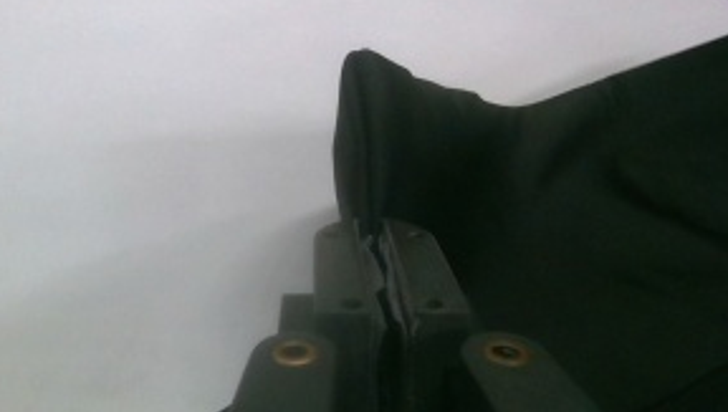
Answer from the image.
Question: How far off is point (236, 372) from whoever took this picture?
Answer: approx. 0.140 metres

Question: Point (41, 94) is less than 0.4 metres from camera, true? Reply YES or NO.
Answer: YES

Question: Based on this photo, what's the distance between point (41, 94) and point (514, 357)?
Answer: approx. 0.167 metres

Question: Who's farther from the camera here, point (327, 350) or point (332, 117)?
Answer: point (332, 117)

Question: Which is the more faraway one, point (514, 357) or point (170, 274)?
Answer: point (170, 274)

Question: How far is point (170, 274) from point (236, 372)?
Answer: approx. 0.034 metres

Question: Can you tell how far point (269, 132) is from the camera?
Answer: approx. 0.196 metres

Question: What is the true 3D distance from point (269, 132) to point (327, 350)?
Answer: approx. 0.136 metres

